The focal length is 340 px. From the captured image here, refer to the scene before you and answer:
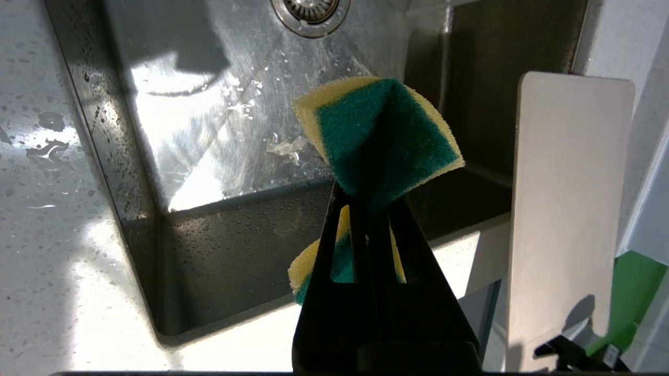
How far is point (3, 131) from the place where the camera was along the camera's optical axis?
0.181 metres

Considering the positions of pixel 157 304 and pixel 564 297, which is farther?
pixel 564 297

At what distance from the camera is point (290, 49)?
0.458m

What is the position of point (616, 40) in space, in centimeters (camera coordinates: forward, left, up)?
(40.5, -34.0, 18.4)

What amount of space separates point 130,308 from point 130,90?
24.4 centimetres

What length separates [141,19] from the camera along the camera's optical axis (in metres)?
0.362

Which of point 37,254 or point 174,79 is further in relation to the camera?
point 174,79

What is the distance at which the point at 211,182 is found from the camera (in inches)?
17.86

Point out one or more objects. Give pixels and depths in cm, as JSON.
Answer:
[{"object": "sponge", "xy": [384, 136], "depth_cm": 9.7}]

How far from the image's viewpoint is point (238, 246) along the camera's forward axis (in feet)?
1.299

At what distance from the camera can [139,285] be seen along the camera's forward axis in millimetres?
246

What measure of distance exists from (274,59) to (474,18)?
30.2cm

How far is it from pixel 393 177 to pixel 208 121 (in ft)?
1.268

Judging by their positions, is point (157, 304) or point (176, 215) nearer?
point (157, 304)

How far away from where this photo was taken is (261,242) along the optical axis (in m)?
0.403

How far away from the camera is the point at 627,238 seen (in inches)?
21.70

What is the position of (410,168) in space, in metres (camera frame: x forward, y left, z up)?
(0.096, -0.021, 0.007)

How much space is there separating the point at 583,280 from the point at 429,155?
1.637ft
